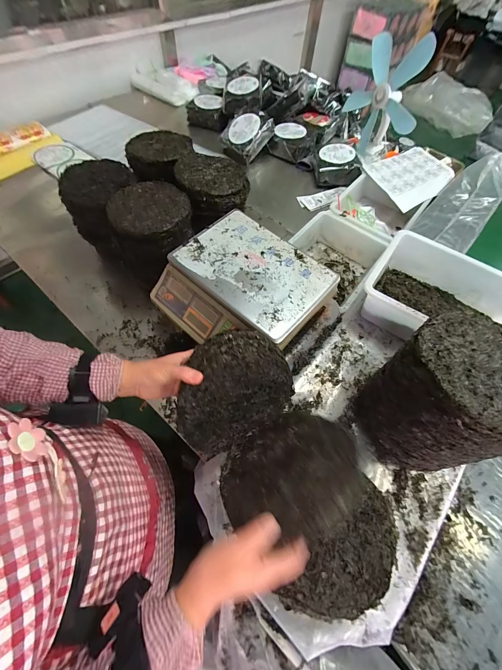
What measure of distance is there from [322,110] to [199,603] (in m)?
2.038

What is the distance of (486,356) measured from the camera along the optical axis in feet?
1.293

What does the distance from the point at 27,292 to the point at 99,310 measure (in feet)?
3.560

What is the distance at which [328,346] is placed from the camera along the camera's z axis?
64.2 cm

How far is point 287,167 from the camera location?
134.9 centimetres

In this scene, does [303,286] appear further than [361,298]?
No

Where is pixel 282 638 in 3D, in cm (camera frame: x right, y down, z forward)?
(4.7, 45.3, 40.1)

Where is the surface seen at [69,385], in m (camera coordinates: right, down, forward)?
(-0.263, 0.073, 0.389)

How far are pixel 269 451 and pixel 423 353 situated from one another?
0.881ft

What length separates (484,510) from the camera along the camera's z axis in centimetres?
56.2

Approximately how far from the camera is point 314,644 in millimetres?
388

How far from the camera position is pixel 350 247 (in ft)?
3.310

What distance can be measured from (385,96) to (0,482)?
65.50 inches

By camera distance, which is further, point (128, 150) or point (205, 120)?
point (205, 120)

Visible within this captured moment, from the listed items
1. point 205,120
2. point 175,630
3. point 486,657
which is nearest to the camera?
point 175,630

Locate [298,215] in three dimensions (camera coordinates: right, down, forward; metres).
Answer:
(0.207, -0.519, 1.165)

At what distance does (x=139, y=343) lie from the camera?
0.781 m

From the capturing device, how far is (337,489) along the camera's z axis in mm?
324

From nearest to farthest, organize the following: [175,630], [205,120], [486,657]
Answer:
[175,630]
[486,657]
[205,120]

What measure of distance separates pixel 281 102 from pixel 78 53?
107.8cm

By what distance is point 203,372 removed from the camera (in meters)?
0.407

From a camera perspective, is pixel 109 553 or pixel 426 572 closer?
pixel 109 553

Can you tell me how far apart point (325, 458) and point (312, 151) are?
1535mm
